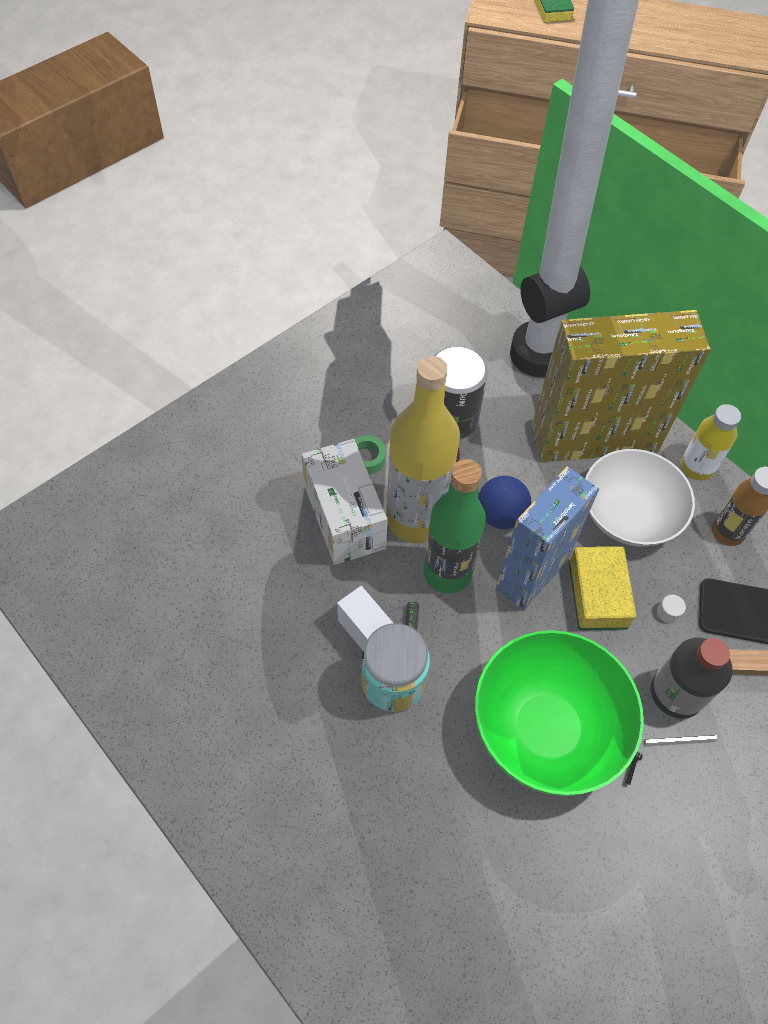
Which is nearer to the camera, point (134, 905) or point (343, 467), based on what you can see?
point (343, 467)

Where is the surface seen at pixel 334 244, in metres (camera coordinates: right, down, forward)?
(-0.135, -0.728, 2.516)

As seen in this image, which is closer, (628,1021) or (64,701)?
(628,1021)

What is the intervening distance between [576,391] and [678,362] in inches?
4.65

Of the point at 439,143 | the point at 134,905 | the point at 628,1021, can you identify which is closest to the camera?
the point at 628,1021

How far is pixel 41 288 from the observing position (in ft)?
7.921

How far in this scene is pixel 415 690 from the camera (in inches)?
39.36

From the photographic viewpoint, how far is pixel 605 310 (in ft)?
5.171

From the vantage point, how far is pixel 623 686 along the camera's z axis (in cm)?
101.8

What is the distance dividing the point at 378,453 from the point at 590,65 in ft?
1.691

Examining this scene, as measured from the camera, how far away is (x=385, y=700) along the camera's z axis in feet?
3.318

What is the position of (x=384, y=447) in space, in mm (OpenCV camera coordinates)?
(1, -84, 1200)

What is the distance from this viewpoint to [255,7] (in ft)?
9.947

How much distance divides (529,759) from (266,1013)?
919 mm

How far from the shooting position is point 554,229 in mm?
1089

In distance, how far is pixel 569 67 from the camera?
6.298 ft

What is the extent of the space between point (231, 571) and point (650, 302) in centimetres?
81.6
